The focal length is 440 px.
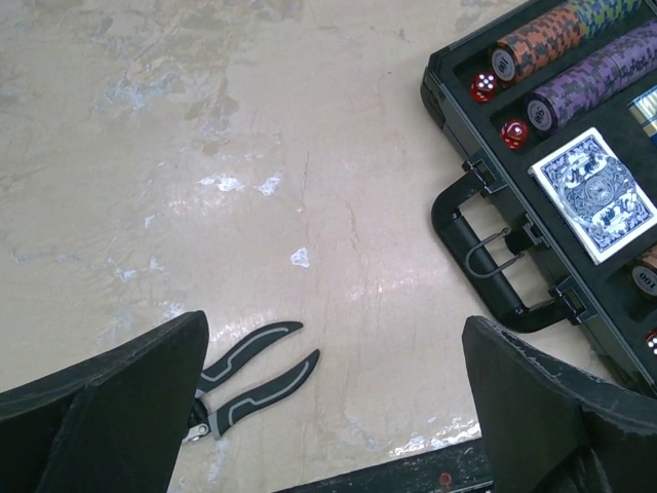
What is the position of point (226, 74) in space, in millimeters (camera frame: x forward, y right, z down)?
(412, -93, -158)

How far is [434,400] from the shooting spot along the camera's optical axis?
36.5 centimetres

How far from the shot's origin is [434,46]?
0.417 metres

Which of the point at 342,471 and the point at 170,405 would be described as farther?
the point at 342,471

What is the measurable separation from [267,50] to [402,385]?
325 millimetres

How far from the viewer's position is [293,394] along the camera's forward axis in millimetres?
366

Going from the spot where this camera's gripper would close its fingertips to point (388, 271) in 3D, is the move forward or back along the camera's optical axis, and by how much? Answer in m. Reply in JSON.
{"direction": "forward", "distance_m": 0.234}

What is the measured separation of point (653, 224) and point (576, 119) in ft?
0.334

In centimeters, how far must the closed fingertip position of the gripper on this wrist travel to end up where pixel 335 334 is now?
23.1

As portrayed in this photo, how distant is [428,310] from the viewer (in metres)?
0.376

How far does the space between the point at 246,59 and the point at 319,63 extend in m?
0.067

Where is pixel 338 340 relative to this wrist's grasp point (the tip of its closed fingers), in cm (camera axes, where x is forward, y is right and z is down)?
(22.5, 0.6, 5.4)

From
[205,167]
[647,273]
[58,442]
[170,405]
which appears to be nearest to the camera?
[58,442]

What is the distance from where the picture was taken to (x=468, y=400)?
0.364 m

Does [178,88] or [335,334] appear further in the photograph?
[178,88]

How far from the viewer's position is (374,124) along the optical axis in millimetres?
404

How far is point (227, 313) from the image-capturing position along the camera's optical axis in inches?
14.84

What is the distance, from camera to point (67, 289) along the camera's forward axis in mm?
381

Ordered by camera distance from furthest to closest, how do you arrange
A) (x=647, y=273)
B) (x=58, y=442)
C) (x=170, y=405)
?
(x=647, y=273) → (x=170, y=405) → (x=58, y=442)

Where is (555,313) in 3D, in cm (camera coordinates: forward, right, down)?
(33.9, 18.0, 5.3)

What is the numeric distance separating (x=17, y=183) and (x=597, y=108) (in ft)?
1.624

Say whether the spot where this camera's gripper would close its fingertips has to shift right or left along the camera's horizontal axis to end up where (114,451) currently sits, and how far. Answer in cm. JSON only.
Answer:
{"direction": "left", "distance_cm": 4.6}

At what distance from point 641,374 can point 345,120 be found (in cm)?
31.7

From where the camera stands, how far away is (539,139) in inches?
14.30

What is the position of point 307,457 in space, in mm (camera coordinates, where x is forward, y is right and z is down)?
(358, -17, 171)

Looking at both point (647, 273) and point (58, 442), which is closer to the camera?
point (58, 442)

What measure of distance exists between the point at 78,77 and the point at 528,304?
450 mm
